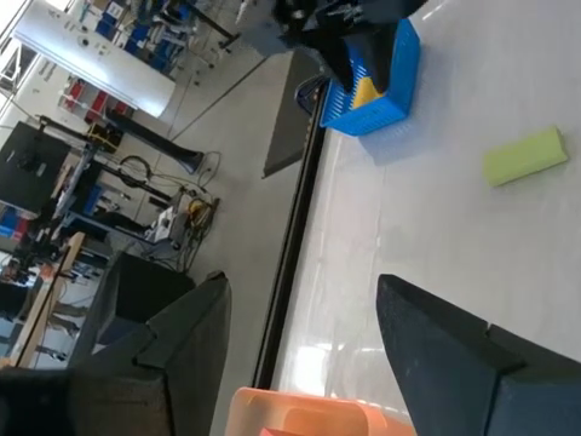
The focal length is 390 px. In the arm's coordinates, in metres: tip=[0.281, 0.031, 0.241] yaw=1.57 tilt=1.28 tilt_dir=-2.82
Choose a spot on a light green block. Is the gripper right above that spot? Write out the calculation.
Light green block: pixel (525, 156)
Going straight down, the gripper lands: below the picture
Offset right in the picture: about 0.065 m
Offset up in the picture: about 0.204 m
Picture right, in the arm's axes = (cos(yaw), sin(yaw)) = (cos(1.57), sin(1.57)) = (0.001, 1.000)
Picture up, in the arm's axes = (-sin(yaw), cos(yaw)) = (-1.000, 0.001)
Move = offset right * picture right + offset up * picture up = 0.065 * (0.001, 1.000) + 0.204 * (-1.000, 0.001) = (-0.204, 0.065) m
Target = tip + move = (0.281, 0.031) + (-0.204, 0.065) = (0.077, 0.096) m
Distance to move = sqrt((-0.204)^2 + 0.065^2) = 0.214 m
Lined up (within 0.02 m)? 0.214 >= 0.02, so no
